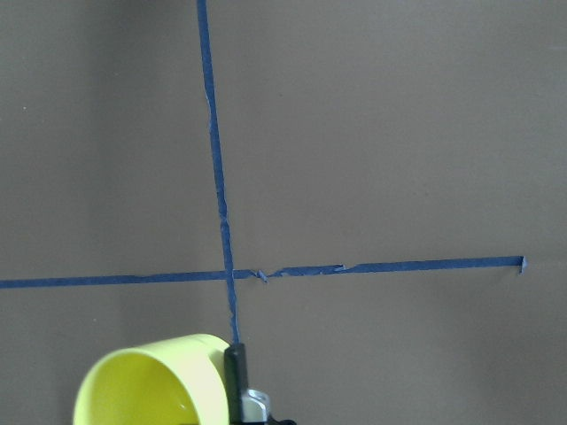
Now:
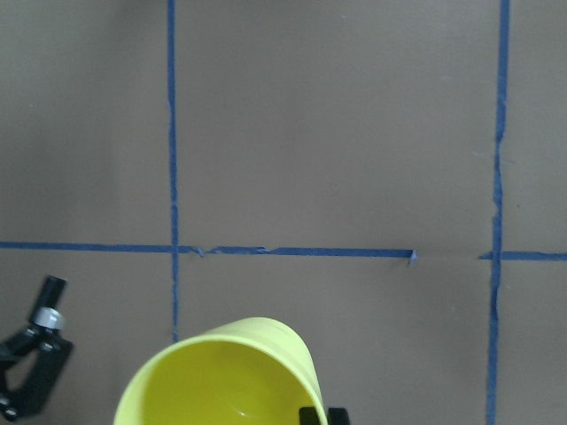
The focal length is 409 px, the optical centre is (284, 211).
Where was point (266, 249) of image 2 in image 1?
[343, 267]
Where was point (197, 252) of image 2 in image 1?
[257, 277]
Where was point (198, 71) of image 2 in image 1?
[242, 54]
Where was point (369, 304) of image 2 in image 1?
[473, 321]
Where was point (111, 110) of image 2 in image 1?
[133, 109]
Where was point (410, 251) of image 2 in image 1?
[520, 257]
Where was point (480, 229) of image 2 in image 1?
out of view
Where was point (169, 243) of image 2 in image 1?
[222, 267]
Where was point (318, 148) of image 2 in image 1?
[402, 142]
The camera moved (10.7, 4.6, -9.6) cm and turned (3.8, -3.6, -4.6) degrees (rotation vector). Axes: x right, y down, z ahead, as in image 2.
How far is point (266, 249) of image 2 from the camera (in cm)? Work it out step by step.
Match in image 1: (343, 267)
Lens distortion: small
Without the rotation = (343, 267) rotated by (-3.8, 3.6, 4.6) degrees = (364, 301)
Shift in x = 364 - 266 = 98 px
Pixels from centre = 364 - 284 = 80 px
Depth = (focal length * move right - pixels from centre * move ahead) / shift = (409 * 10.7 - 80 * (-9.6)) / 98 = (4376.3 - (-768)) / 98 = 5144.3 / 98 = 52.5 cm
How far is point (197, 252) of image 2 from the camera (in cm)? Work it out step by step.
Match in image 1: (257, 277)
Lens distortion: small
Without the rotation = (257, 277) rotated by (-3.8, 3.6, 4.6) degrees = (276, 304)
Shift in x = 276 - 197 = 79 px
Pixels from centre = 276 - 284 = -8 px
Depth = (focal length * move right - pixels from centre * move ahead) / shift = (409 * 10.7 - (-8) * (-9.6)) / 79 = (4376.3 - 76.8) / 79 = 4299.5 / 79 = 54.4 cm
